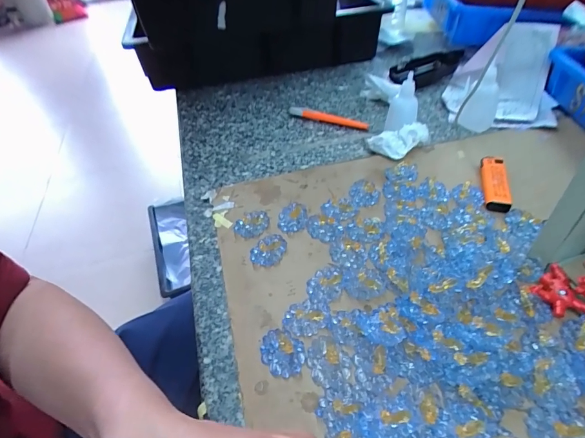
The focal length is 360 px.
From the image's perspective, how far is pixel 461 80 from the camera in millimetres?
587

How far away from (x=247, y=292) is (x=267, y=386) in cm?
8.4

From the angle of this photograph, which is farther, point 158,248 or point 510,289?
point 158,248

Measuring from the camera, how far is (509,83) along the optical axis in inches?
21.99

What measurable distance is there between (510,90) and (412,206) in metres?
0.34

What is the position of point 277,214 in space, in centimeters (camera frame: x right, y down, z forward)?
(-1.6, -0.4, 38.0)

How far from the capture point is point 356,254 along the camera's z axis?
33.4cm

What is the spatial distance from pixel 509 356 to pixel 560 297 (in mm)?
75

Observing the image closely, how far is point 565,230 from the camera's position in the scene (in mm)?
282

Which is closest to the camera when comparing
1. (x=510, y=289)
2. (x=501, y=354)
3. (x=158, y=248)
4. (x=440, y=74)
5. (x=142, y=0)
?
(x=501, y=354)

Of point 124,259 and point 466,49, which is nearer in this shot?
point 466,49

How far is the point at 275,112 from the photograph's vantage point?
55.9 cm

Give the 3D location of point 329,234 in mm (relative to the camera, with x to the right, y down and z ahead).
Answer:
(36, 16, 356)

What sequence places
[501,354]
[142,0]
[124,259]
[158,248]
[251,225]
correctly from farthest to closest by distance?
[124,259] > [158,248] > [142,0] > [251,225] > [501,354]

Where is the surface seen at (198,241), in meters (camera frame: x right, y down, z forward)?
(-0.097, 0.023, 0.374)

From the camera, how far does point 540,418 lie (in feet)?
0.76

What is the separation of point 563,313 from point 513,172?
193mm

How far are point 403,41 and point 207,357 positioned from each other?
2.216 ft

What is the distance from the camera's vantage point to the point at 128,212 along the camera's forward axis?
1.75m

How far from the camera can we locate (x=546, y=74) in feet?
1.73

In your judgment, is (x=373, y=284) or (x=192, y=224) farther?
(x=192, y=224)

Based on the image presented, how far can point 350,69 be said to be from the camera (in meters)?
0.66

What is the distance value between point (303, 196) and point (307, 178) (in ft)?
0.10
